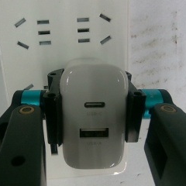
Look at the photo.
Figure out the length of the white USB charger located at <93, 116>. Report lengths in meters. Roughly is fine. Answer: Best guess, 0.06 meters.
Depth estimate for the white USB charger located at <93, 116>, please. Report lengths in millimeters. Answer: Roughly 85 millimeters.
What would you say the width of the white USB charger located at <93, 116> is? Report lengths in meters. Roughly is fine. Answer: Something like 0.03 meters.
